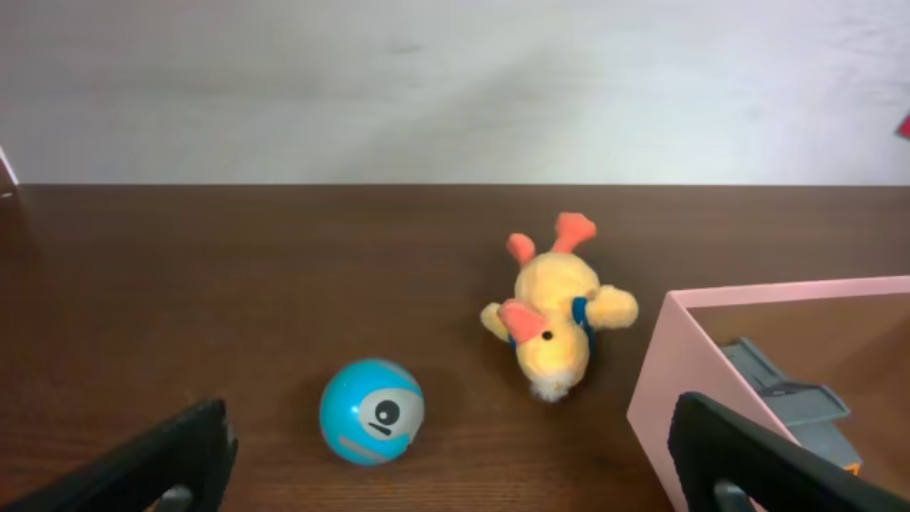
Q1. Imagine a barrier running down the left edge of the frame. Which would be nearer to it sideways, the blue ball or the yellow plush duck?
A1. The blue ball

Q2. Which sits closer to the frame's right border: the yellow plush duck or the blue ball?
A2. The yellow plush duck

Q3. Scanning the photo from top to bottom, do you reach the blue ball before the yellow plush duck?
A3. No

